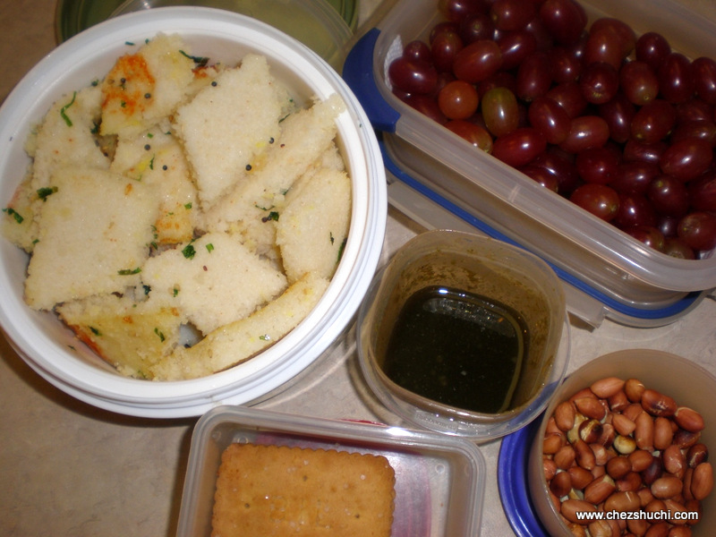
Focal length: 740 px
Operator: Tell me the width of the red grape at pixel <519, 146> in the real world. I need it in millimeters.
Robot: Best guess: 14 millimeters.
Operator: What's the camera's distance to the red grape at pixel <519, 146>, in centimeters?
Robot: Roughly 29.1 centimeters.
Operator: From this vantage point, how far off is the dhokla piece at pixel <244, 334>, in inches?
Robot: Depth: 10.0 inches.
